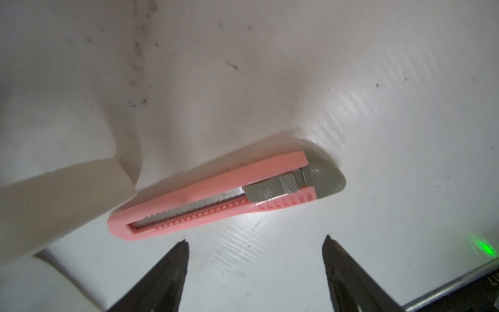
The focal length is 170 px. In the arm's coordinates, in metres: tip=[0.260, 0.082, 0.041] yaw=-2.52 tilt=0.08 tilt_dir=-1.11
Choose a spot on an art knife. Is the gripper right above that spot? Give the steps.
Art knife: at (216, 199)
Going straight down, the gripper lands at: (253, 209)
Offset right in the image ≈ -0.024 m
Offset up in the image ≈ 0.013 m
Image right, in the arm's axes = (cos(yaw), sin(yaw)) = (cos(-2.52), sin(-2.52)) = (-0.813, -0.582)
Image up, in the arm's axes = (-sin(yaw), cos(yaw)) = (0.582, -0.813)
Move = offset right × image right + offset up × image up = -0.024 × (-0.813, -0.582) + 0.013 × (0.582, -0.813) = (0.027, 0.003) m
Target = tip + move = (0.260, 0.082) + (0.027, 0.003) = (0.287, 0.085) m
Length of the move = √(0.027² + 0.003²) = 0.027 m
Lined up (within 0.02 m)? 0.027 ≥ 0.02, so no
